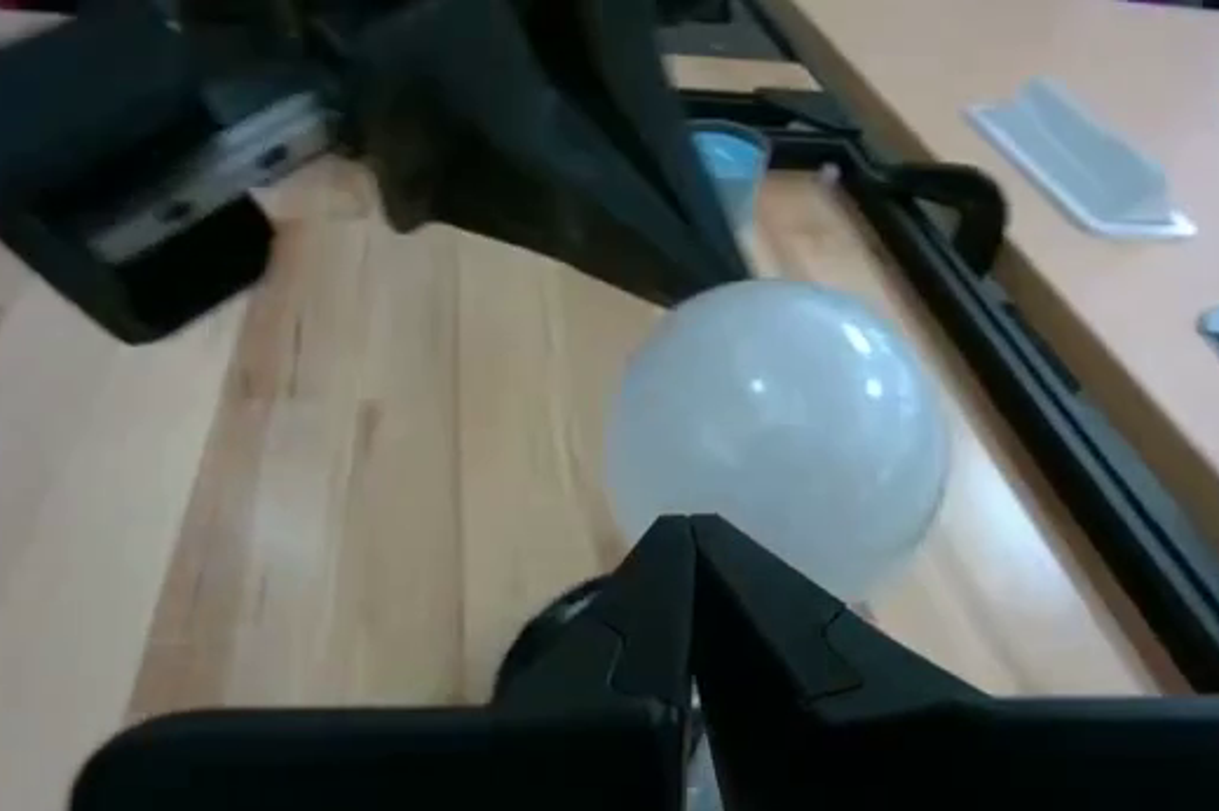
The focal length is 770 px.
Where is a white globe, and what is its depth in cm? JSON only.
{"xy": [777, 432], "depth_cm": 12.0}
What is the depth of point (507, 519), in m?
0.271
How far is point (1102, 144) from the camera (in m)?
0.499
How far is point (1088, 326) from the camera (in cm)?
39.4
